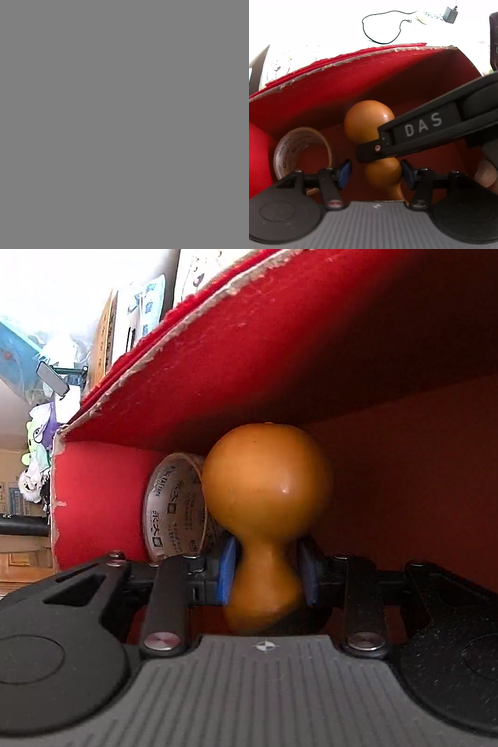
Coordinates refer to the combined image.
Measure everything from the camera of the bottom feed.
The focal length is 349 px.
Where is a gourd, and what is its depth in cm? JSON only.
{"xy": [266, 489], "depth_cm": 11.2}
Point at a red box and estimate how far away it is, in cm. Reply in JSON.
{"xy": [429, 349], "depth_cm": 12.2}
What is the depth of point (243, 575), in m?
0.115
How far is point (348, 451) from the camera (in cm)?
19.9
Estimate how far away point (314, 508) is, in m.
0.117
